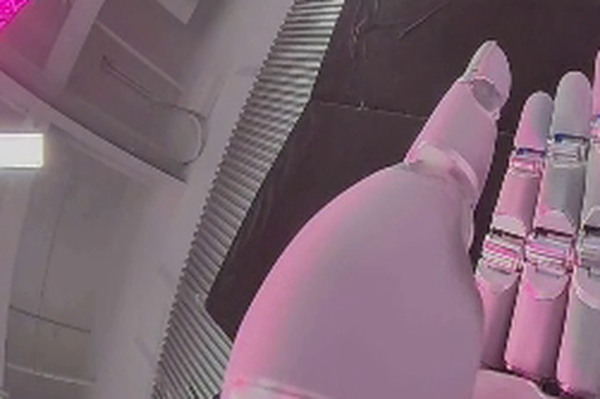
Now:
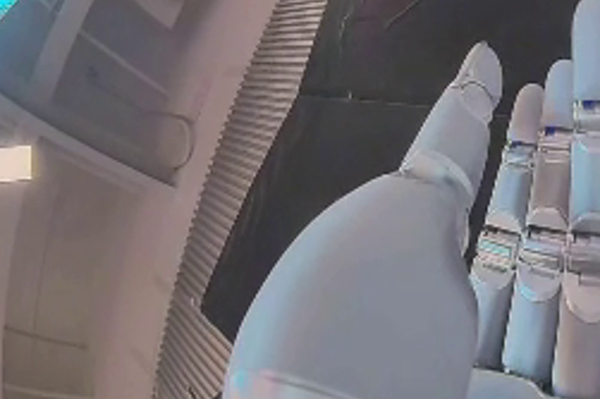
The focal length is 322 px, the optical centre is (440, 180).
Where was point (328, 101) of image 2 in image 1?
[340, 108]
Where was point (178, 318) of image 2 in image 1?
[182, 313]
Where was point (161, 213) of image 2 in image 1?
[170, 207]
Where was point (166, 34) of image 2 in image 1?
[180, 30]
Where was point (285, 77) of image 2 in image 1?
[298, 80]
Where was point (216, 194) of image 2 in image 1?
[225, 193]
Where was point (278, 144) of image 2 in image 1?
[288, 148]
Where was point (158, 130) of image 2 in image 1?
[170, 124]
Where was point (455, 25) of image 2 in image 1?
[468, 40]
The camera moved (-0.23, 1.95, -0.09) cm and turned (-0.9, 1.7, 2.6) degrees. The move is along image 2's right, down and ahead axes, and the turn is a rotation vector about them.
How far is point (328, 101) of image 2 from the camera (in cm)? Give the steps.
In image 1: (340, 108)
Lens distortion: too large to triangulate
Depth ~ 107.4 cm
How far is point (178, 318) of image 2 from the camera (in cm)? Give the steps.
In image 1: (182, 313)
Lens distortion: too large to triangulate
Depth ~ 120.5 cm
